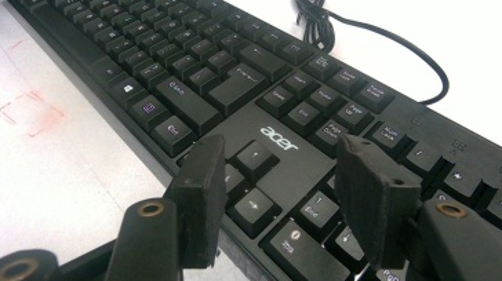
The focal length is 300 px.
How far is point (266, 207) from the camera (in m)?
0.134
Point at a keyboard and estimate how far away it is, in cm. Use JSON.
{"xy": [197, 73], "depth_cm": 18.7}
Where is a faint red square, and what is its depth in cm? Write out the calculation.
Location: (28, 113)
Opposite edges: (19, 127), (41, 98)
Apparent size = sqrt((41 - 19)**2 + (127 - 98)**2) = 36 px
Physical size ~ 2.5 cm
Depth = focal length * physical size / apparent size = 300 * 2.5 / 36 = 20.8 cm
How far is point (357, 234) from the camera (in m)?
0.086
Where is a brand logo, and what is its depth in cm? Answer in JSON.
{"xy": [276, 138], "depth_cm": 16.0}
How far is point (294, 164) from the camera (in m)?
0.149
